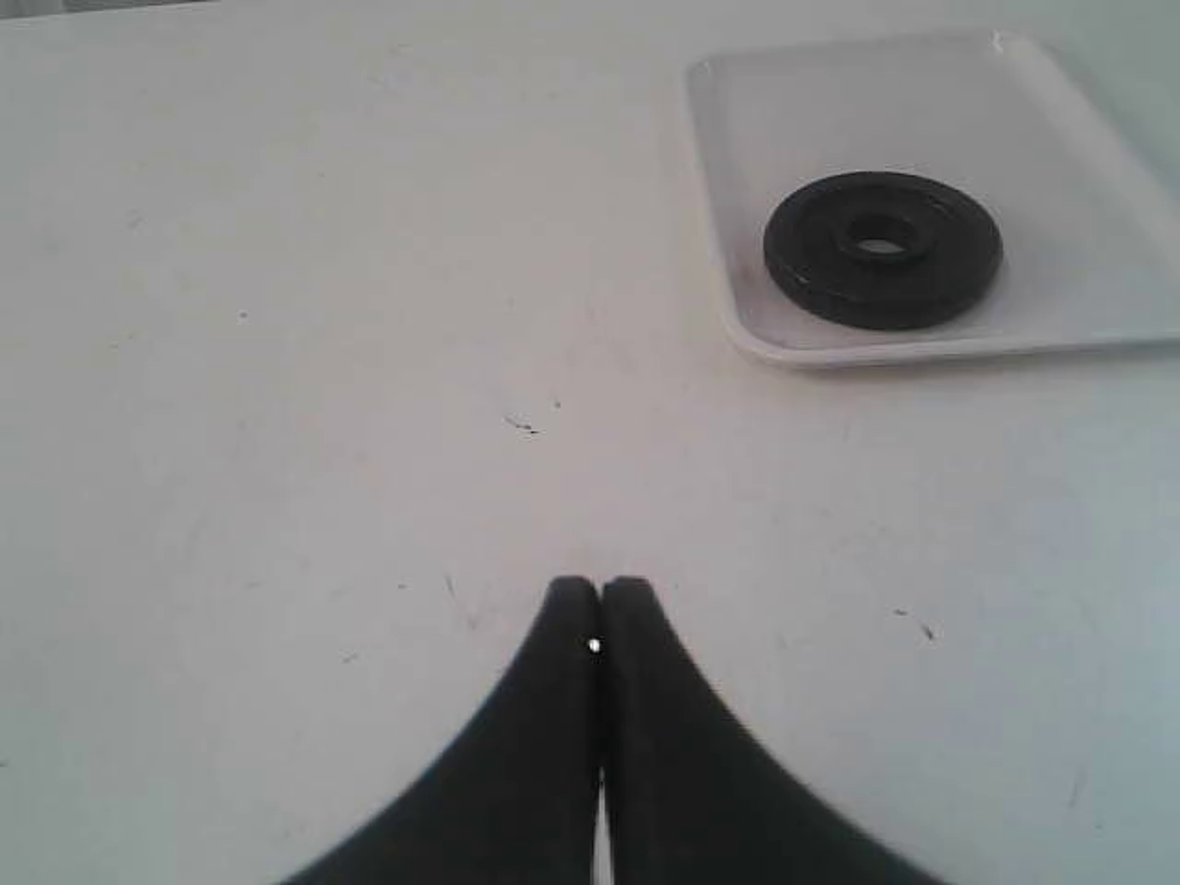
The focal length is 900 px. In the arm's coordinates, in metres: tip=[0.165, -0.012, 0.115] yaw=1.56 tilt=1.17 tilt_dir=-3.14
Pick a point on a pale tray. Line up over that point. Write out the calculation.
Pale tray: at (1088, 166)
Spot straight below the gripper: below the picture
Offset right in the picture ≈ 0.224 m
Offset up in the picture ≈ 0.311 m
Picture right, in the arm's axes = (cos(yaw), sin(yaw)) = (cos(1.56), sin(1.56)) = (0.011, 1.000)
Picture up, in the arm's axes = (-sin(yaw), cos(yaw)) = (-1.000, 0.011)
Move = offset right × picture right + offset up × picture up = 0.224 × (0.011, 1.000) + 0.311 × (-1.000, 0.011) = (-0.309, 0.227) m
Target = tip + move = (0.165, -0.012) + (-0.309, 0.227) = (-0.144, 0.215) m
Distance to move = √((-0.309)² + 0.227²) = 0.383 m
Lined up already (within 0.02 m)? 0.383 ≥ 0.02, so no
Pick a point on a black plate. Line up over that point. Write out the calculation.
Black plate: at (884, 249)
Spot straight below the gripper: below the picture
Offset right in the picture ≈ 0.117 m
Offset up in the picture ≈ 0.250 m
Picture right, in the arm's axes = (cos(yaw), sin(yaw)) = (cos(1.56), sin(1.56)) = (0.011, 1.000)
Picture up, in the arm's axes = (-sin(yaw), cos(yaw)) = (-1.000, 0.011)
Move = offset right × picture right + offset up × picture up = 0.117 × (0.011, 1.000) + 0.250 × (-1.000, 0.011) = (-0.249, 0.120) m
Target = tip + move = (0.165, -0.012) + (-0.249, 0.120) = (-0.084, 0.108) m
Distance to move = √((-0.249)² + 0.120²) = 0.276 m
Lined up already (within 0.02 m)? 0.276 ≥ 0.02, so no
